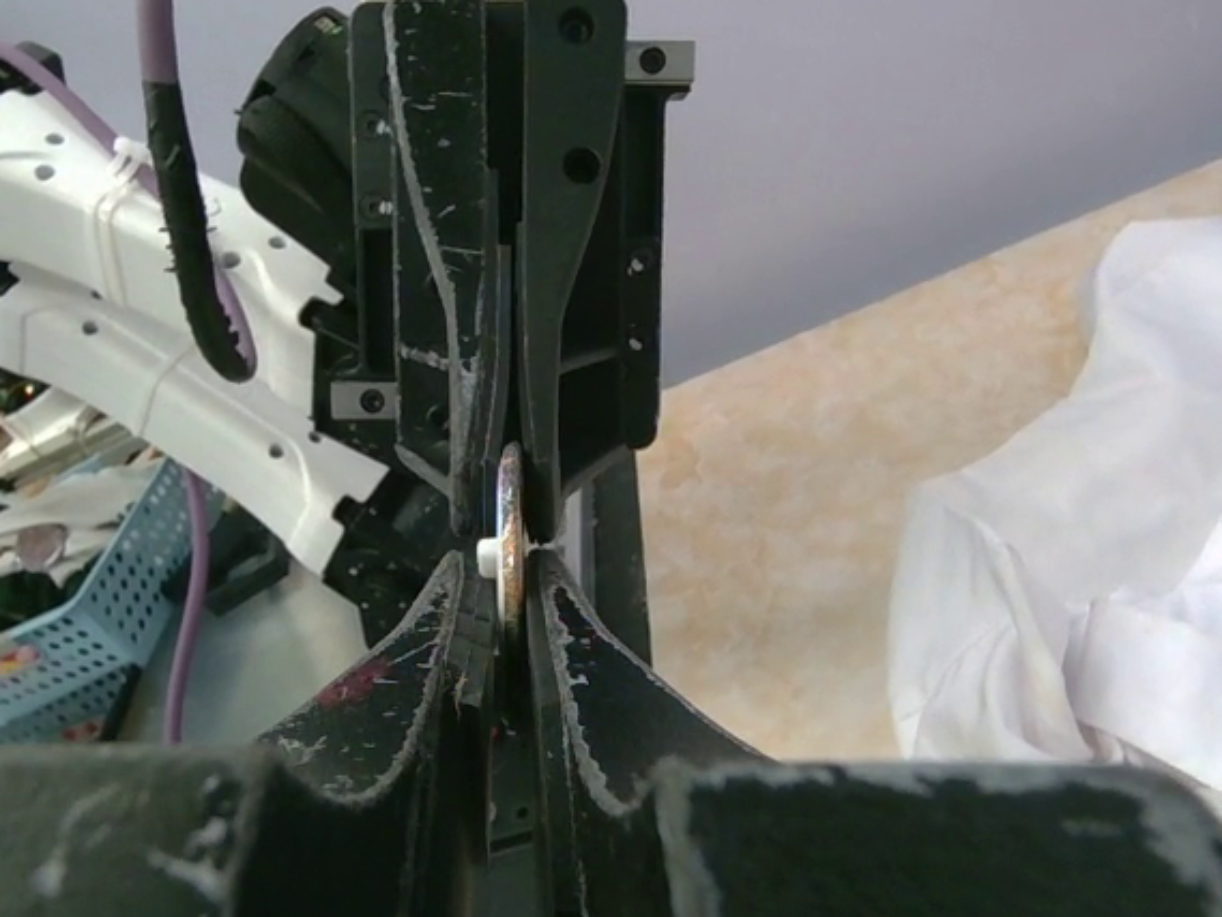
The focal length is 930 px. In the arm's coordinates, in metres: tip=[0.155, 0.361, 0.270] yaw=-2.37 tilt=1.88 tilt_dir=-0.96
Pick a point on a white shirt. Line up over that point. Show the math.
White shirt: pixel (1156, 617)
Going straight down, the gripper lands at: (508, 567)
Error right in the picture ≈ 0.147 m
Error up in the picture ≈ 0.126 m, after correcting for the viewing angle (in raw pixels, the point is below the landing spot)
Picture right, in the arm's axes = (cos(yaw), sin(yaw)) = (cos(-2.37), sin(-2.37)) = (-0.717, -0.697)
Picture up, in the arm's axes = (-sin(yaw), cos(yaw)) = (0.697, -0.717)
Move = error right * picture right + error up * picture up = 0.147 * (-0.717, -0.697) + 0.126 * (0.697, -0.717) = (-0.018, -0.193) m
Goal = tip + move = (0.155, 0.361) + (-0.018, -0.193) = (0.137, 0.168) m
Distance to move = sqrt((-0.018)^2 + (-0.193)^2) = 0.194 m
Lined up before moving (within 0.02 m)? 0.194 >= 0.02, so no
